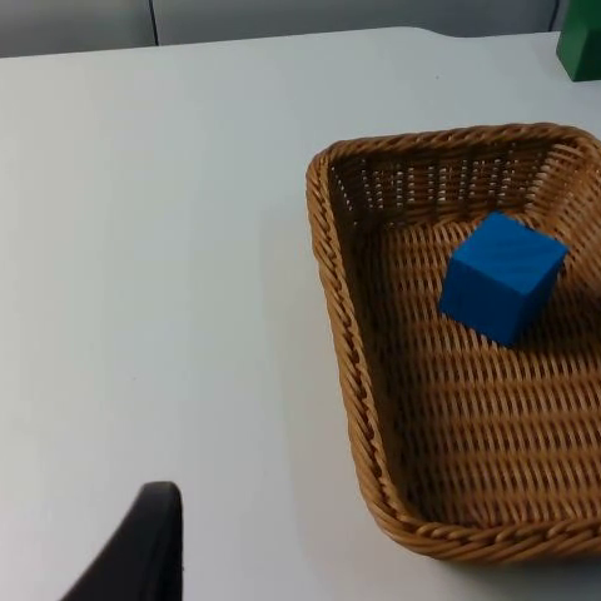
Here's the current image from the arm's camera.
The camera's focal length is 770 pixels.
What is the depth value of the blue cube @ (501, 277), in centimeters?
44.0
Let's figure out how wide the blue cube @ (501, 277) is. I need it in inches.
2.5
